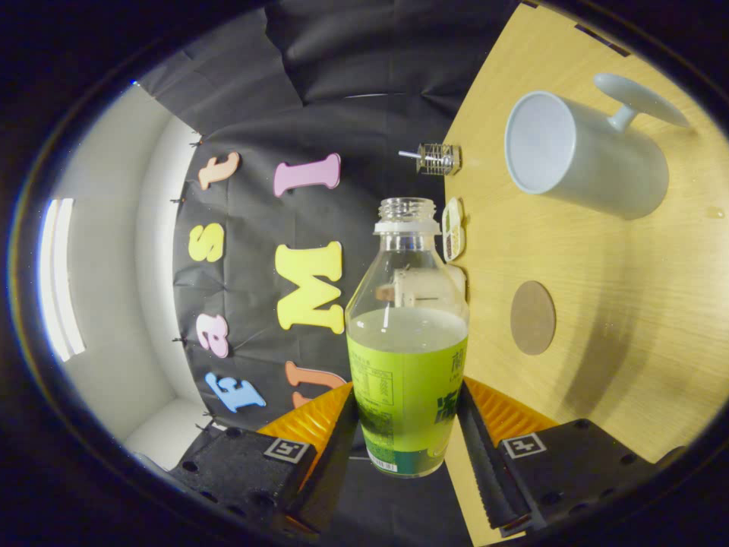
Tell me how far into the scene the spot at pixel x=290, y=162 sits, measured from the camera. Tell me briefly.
Depth: 81.0 cm.

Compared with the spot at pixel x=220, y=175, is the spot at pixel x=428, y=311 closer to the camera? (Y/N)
Y

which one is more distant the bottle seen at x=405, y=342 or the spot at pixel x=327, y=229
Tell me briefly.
I think the spot at pixel x=327, y=229.

